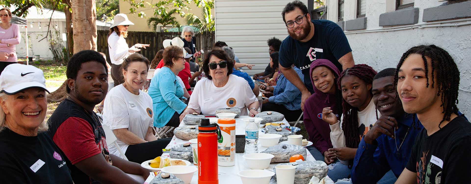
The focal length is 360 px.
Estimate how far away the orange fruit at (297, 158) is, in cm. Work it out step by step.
Opposite edges: (289, 160), (304, 158)
Actual span ~ 10.1 cm
Span in the image = sqrt((304 - 289)**2 + (160 - 158)**2) = 15 px
Depth = focal length * actual span / span in the image = 360 * 10.1 / 15 = 242.4 cm
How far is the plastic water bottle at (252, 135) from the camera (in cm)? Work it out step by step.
Opposite edges: (251, 117), (251, 153)
Actual span ~ 27.6 cm
Span in the image = 153 - 117 = 36 px
Depth = focal length * actual span / span in the image = 360 * 27.6 / 36 = 276.0 cm
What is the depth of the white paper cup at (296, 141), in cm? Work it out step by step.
Opposite edges: (287, 139), (302, 139)
Actual span ~ 11.6 cm
Span in the image = 302 - 287 = 15 px
Depth = focal length * actual span / span in the image = 360 * 11.6 / 15 = 278.4 cm
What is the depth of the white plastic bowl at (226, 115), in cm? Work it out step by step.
Opposite edges: (216, 115), (236, 115)
Actual span ~ 20.6 cm
Span in the image = 236 - 216 = 20 px
Depth = focal length * actual span / span in the image = 360 * 20.6 / 20 = 370.8 cm
